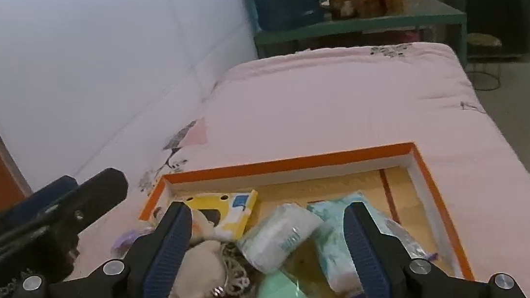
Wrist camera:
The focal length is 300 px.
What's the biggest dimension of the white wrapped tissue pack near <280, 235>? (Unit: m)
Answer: 0.054 metres
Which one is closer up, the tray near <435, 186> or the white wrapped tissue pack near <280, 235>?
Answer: The white wrapped tissue pack
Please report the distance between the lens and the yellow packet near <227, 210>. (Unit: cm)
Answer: 29.7 centimetres
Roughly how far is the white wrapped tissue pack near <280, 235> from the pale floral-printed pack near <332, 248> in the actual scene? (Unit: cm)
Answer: 3.5 centimetres
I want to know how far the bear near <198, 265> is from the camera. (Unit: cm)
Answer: 19.6 centimetres
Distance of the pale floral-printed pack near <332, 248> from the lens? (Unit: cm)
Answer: 18.4 centimetres
